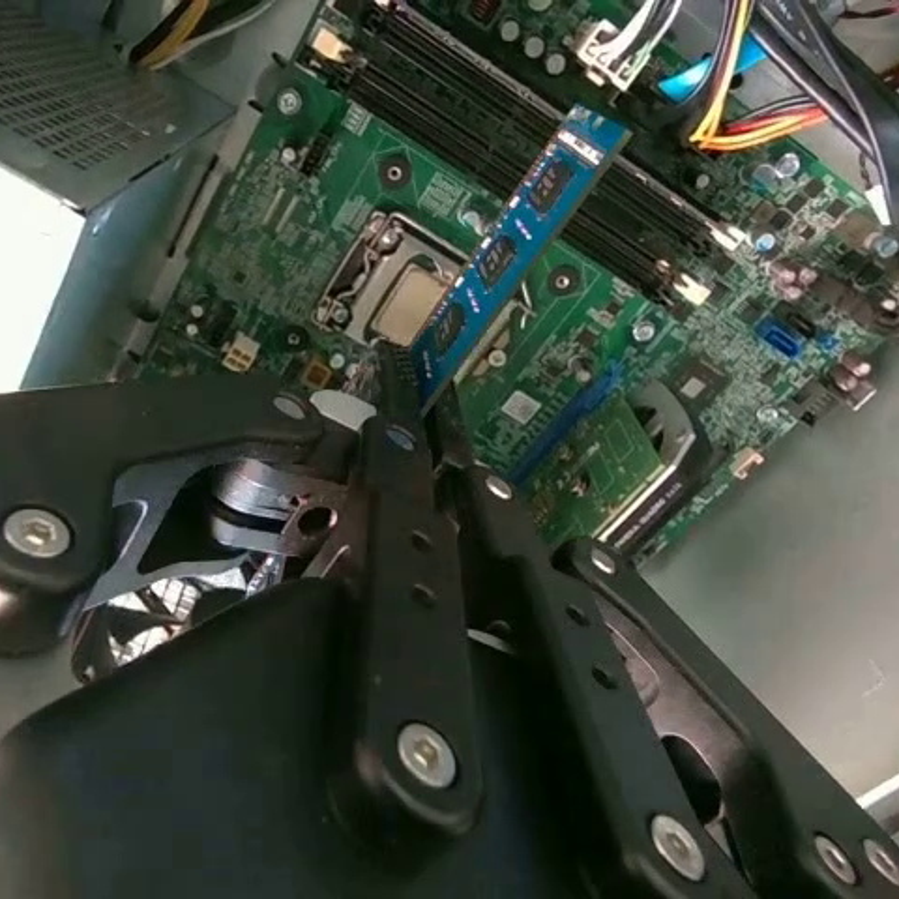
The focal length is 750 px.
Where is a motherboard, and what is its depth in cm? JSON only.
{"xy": [692, 323], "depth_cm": 28.5}
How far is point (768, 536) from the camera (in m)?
0.295
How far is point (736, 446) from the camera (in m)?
0.310
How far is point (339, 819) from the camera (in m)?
0.064
